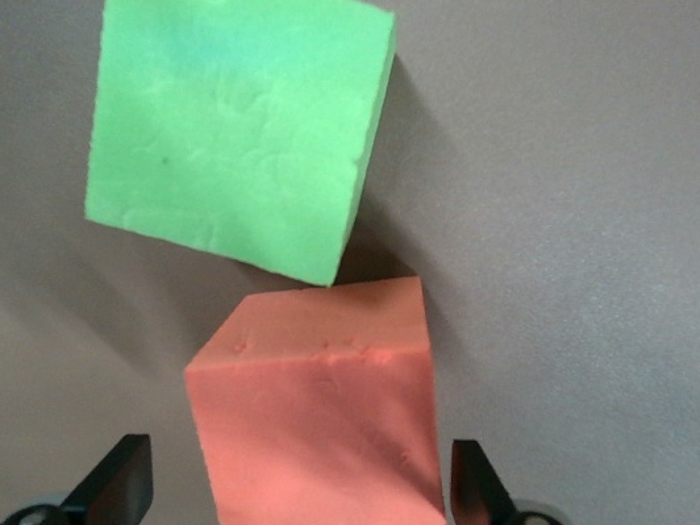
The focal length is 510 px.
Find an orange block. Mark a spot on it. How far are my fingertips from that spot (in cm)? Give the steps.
Where the fingertips would meet: at (302, 465), depth ≈ 16.4 cm
Orange block: at (311, 384), depth ≈ 12.3 cm
Ahead = object depth − fingertip depth = 12.3 − 16.4 = -4.1 cm
Right of the fingertips ≈ 0.5 cm
Down from the fingertips ≈ -3.5 cm
Total distance = √(ahead² + right² + down²) = √((-4.1)² + 0.5² + (-3.5)²) = 5.4 cm
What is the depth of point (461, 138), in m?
0.161
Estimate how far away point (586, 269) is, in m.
0.168
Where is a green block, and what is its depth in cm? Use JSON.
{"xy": [241, 86], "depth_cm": 10.6}
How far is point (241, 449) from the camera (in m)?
0.130
